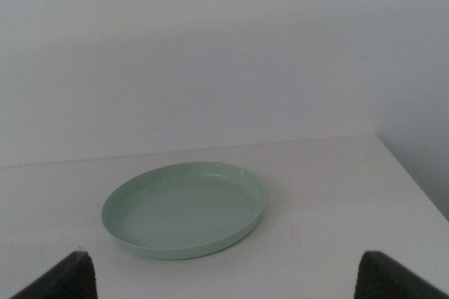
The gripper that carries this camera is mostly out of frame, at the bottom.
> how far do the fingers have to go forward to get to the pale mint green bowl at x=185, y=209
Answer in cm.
~34.2 centimetres
